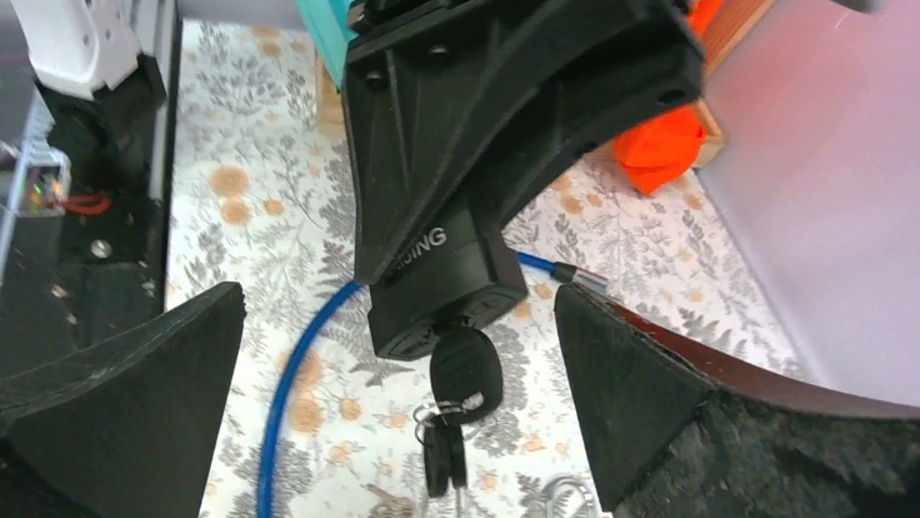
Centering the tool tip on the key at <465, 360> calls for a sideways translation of 20 mm to the right.
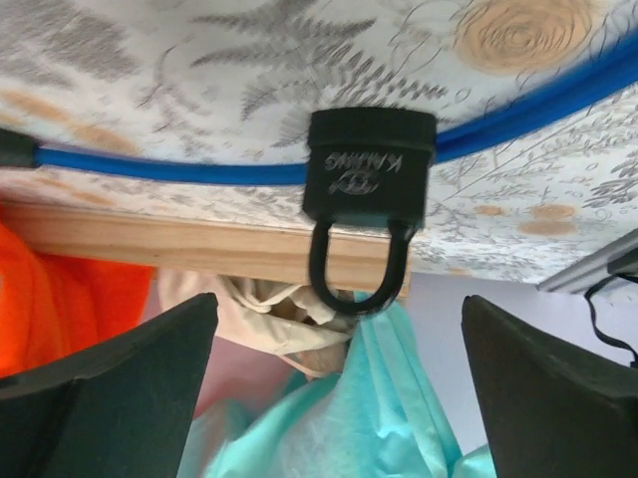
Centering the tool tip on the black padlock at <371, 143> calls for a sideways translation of 13 mm to the right.
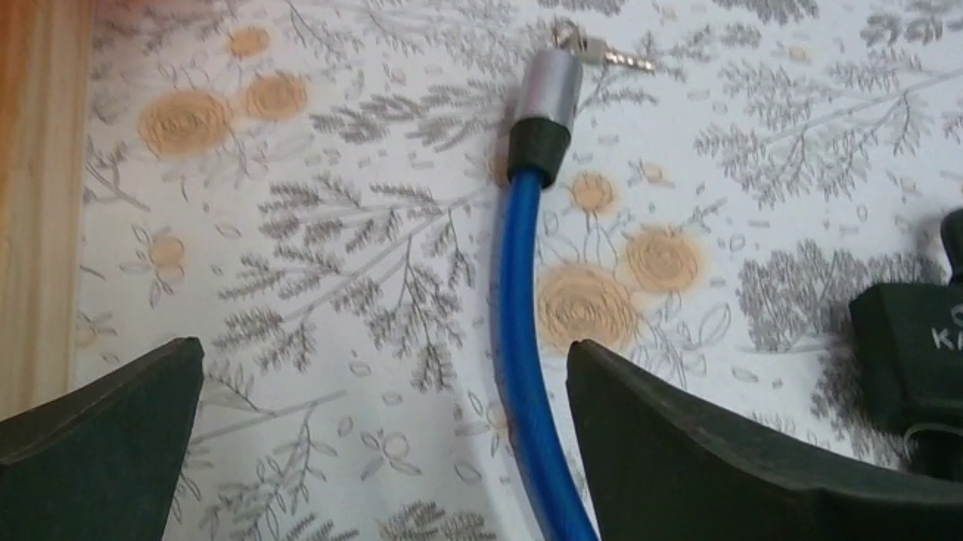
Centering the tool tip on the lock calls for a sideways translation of 177 mm to the right.
